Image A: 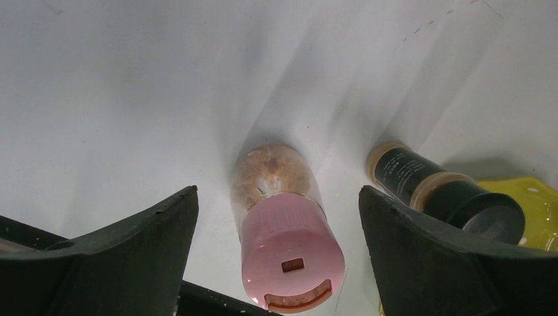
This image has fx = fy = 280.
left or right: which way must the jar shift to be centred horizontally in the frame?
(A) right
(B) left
(B)
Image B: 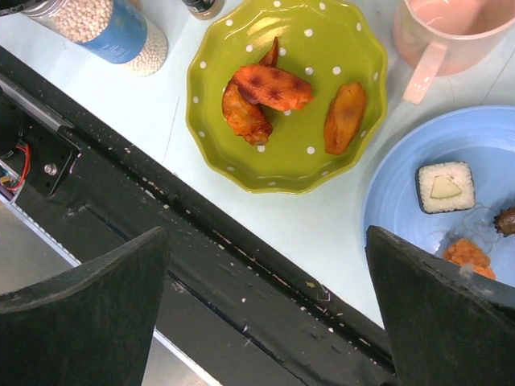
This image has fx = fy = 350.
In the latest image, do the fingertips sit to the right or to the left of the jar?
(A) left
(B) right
(B)
